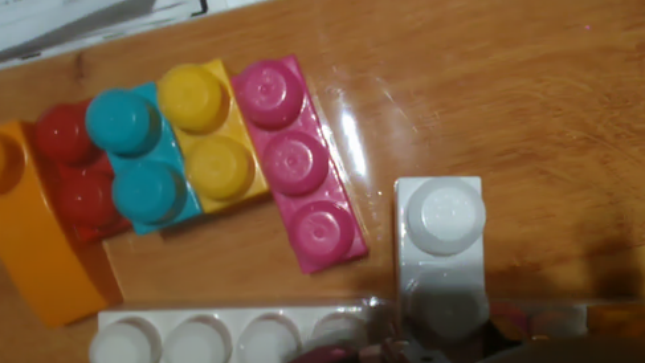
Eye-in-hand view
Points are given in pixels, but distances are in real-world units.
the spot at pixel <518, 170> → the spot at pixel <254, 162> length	0.130 m
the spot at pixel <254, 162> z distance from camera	0.261 m
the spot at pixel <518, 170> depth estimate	0.293 m
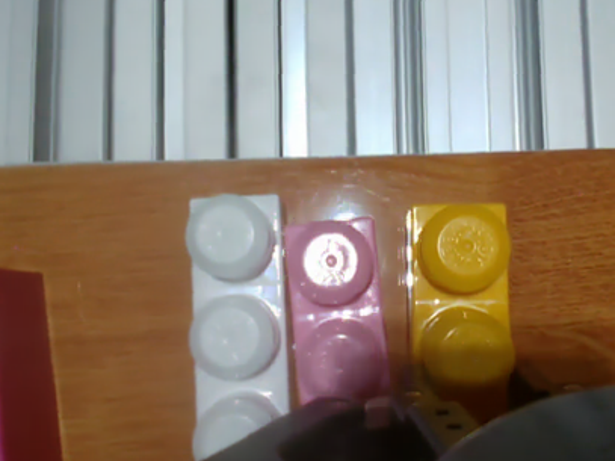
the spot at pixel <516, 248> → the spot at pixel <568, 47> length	0.080 m
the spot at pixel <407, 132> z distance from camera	0.256 m
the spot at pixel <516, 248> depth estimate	0.247 m
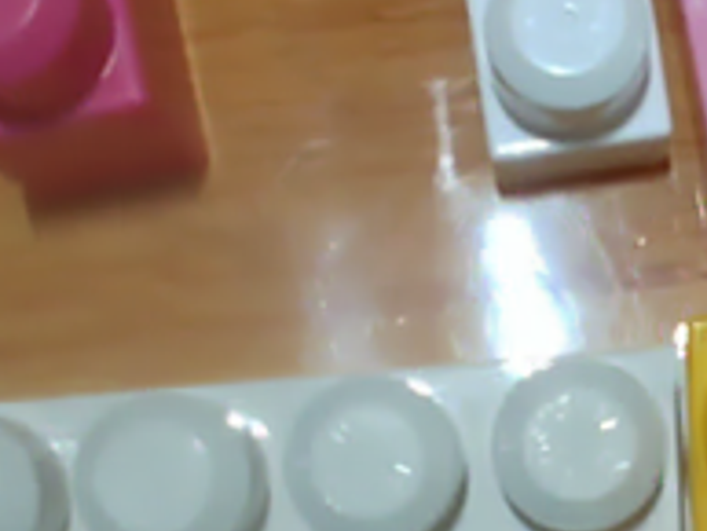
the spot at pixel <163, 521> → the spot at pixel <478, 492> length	0.049 m
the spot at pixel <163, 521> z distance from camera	0.253 m
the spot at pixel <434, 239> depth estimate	0.294 m
